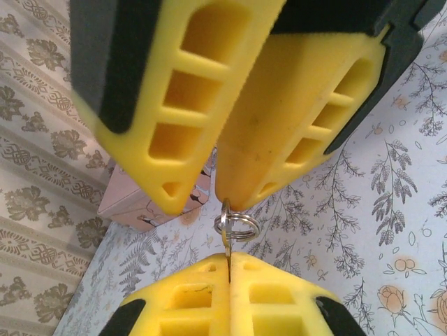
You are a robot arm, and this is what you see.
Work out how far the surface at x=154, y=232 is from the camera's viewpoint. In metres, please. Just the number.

0.46

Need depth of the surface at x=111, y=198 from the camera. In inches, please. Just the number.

17

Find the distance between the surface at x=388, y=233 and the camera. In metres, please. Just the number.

0.22

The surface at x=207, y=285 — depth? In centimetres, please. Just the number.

7

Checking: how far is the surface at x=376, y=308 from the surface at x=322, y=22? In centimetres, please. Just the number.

21

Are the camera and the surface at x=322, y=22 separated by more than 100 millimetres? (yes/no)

No.

